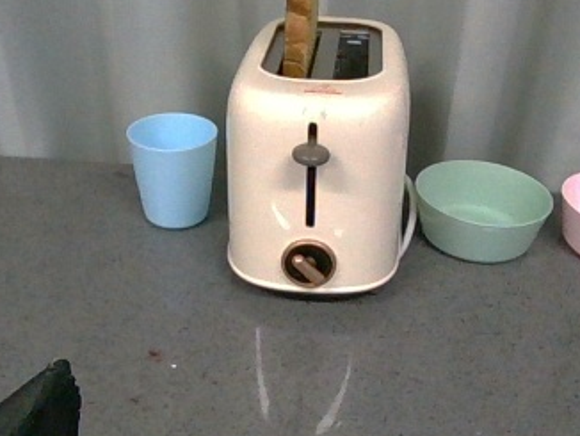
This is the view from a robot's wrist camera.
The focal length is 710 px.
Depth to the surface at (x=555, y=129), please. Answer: 70.0 centimeters from the camera.
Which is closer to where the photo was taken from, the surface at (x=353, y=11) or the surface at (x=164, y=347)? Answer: The surface at (x=164, y=347) is in front.
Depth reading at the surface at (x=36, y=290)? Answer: The surface at (x=36, y=290) sits about 56.5 centimeters away.
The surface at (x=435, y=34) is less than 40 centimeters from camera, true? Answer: no
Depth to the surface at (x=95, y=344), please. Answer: Its depth is about 50.8 centimeters.
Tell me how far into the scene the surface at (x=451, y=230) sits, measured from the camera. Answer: Approximately 60.6 centimeters.
